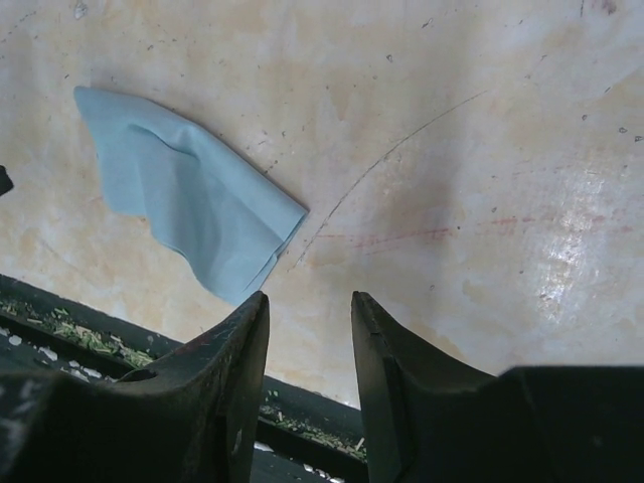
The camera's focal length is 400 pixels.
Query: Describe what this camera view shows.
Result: A grayish-blue cloth with a fold in it lies on a worn, beige surface marked with scratches and faint reddish streaks. Two dark gripper fingers reach in from the bottom of the view. Behind them, a dark, speckled band runs along the edge of the surface.
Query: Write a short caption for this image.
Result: A robot gripper hovers near a rumpled grayish-blue cloth on a scuffed beige surface.
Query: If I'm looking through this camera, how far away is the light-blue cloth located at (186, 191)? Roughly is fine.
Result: 19 cm
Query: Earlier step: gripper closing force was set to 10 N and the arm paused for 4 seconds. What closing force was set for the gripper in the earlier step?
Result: 10 N
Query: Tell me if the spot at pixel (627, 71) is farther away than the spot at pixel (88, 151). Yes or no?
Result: no
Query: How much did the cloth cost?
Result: I can't tell the cloth's price from this photo.
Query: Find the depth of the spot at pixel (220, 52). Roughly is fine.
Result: 18 cm
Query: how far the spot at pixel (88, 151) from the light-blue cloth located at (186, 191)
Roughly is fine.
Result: 7 cm
